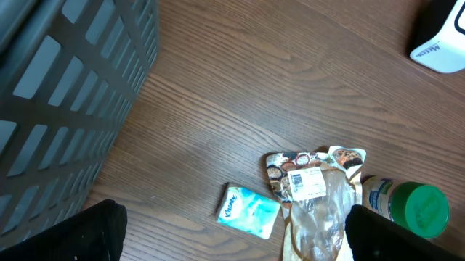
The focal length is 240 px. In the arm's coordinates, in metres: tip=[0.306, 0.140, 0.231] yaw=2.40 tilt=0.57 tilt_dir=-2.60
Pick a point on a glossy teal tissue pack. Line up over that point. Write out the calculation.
Glossy teal tissue pack: pixel (248, 210)
Spot straight below the gripper: (201, 168)
Offset right in the image ≈ 0.059 m
Offset up in the image ≈ -0.053 m
Image right, in the arm's axes = (cos(yaw), sin(yaw)) = (cos(2.40), sin(2.40)) = (-0.737, 0.675)
Image up, in the arm's axes = (-sin(yaw), cos(yaw)) = (-0.675, -0.737)
Move = offset right × image right + offset up × image up = 0.059 × (-0.737, 0.675) + (-0.053) × (-0.675, -0.737) = (-0.008, 0.079) m
Target = tip + move = (0.306, 0.140) + (-0.008, 0.079) = (0.298, 0.219) m
Length of the move = √((-0.008)² + 0.079²) = 0.079 m
Already lined up (within 0.02 m)? 0.079 ≥ 0.02, so no
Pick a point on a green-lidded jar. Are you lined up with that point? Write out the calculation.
Green-lidded jar: pixel (410, 202)
Spot straight below the gripper: (201, 168)
Offset right in the image ≈ 0.253 m
Offset up in the image ≈ -0.036 m
Image right, in the arm's axes = (cos(yaw), sin(yaw)) = (cos(2.40), sin(2.40)) = (-0.737, 0.675)
Image up, in the arm's axes = (-sin(yaw), cos(yaw)) = (-0.675, -0.737)
Move = offset right × image right + offset up × image up = 0.253 × (-0.737, 0.675) + (-0.036) × (-0.675, -0.737) = (-0.162, 0.197) m
Target = tip + move = (0.306, 0.140) + (-0.162, 0.197) = (0.144, 0.337) m
Length of the move = √((-0.162)² + 0.197²) = 0.255 m
Lined up (within 0.02 m)? 0.255 ≥ 0.02, so no
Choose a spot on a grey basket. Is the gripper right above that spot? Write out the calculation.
Grey basket: pixel (80, 43)
Spot straight below the gripper: (201, 168)
Offset right in the image ≈ -0.073 m
Offset up in the image ≈ 0.078 m
Image right, in the arm's axes = (cos(yaw), sin(yaw)) = (cos(2.40), sin(2.40)) = (-0.737, 0.675)
Image up, in the arm's axes = (-sin(yaw), cos(yaw)) = (-0.675, -0.737)
Move = offset right × image right + offset up × image up = -0.073 × (-0.737, 0.675) + 0.078 × (-0.675, -0.737) = (0.001, -0.107) m
Target = tip + move = (0.306, 0.140) + (0.001, -0.107) = (0.307, 0.033) m
Length of the move = √(0.001² + (-0.107)²) = 0.107 m
Lined up (within 0.02 m)? 0.107 ≥ 0.02, so no
